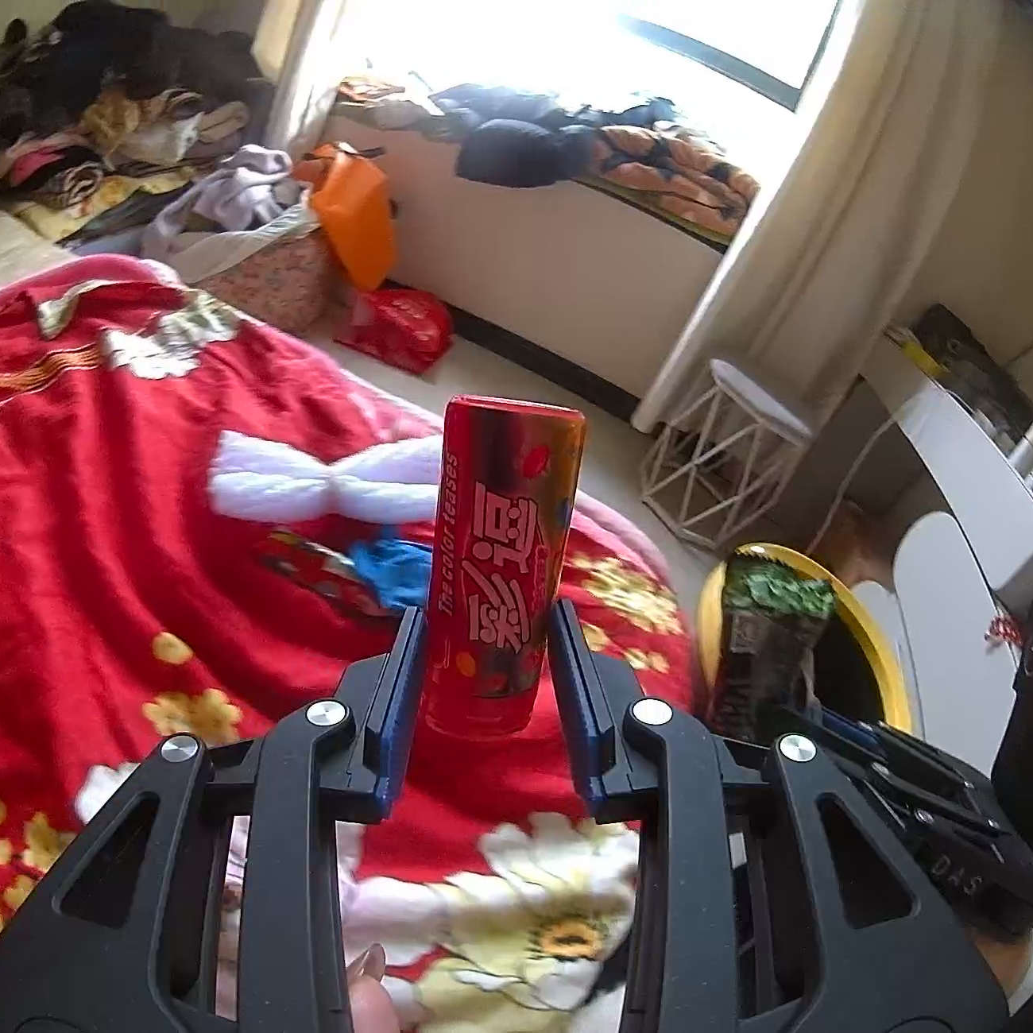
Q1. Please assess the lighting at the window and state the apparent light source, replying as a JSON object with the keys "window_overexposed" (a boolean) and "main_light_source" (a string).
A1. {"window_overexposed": true, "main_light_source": "daylight through the window"}

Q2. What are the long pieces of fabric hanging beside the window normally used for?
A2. Curtains are normally used to block light and provide privacy at a window.

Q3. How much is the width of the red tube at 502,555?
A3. 31 millimeters

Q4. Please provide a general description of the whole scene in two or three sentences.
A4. A black gripper holds a red cylindrical container above a bed covered with a red floral blanket. Behind the bed, piles of clothing and fabric lie in a corner and along a bright windowsill framed by pale curtains. To the right are a white wire-framed stool, a yellow-rimmed bin and white furniture.

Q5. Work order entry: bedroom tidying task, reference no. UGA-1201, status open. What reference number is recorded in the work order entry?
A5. UGA-1201

